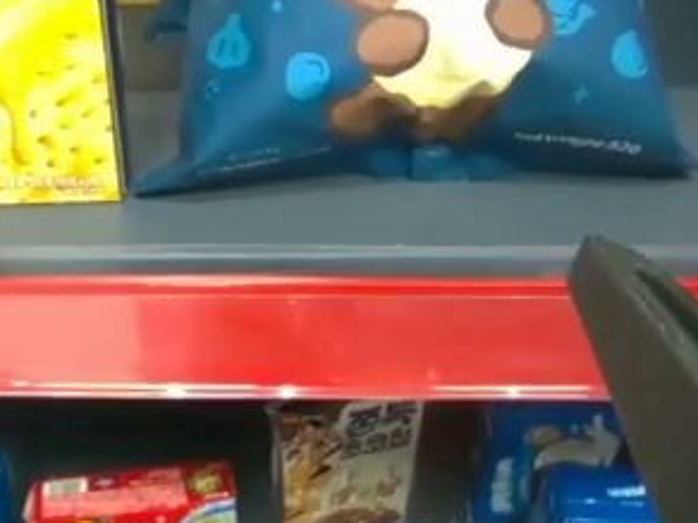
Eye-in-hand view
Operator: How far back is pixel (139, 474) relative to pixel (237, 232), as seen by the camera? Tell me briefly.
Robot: Pixel (139, 474) is farther by 33.2 cm.
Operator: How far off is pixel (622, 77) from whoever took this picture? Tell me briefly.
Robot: 29.2 cm, roughly.
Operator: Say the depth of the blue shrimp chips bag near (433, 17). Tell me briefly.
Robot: Looks like 27.2 cm.
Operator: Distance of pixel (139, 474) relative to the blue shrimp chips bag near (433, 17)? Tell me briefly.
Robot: 46.9 cm or so.
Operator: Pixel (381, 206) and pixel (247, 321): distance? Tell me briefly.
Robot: ~6.8 cm
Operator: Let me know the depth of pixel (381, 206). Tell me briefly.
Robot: About 29.7 cm from the camera.
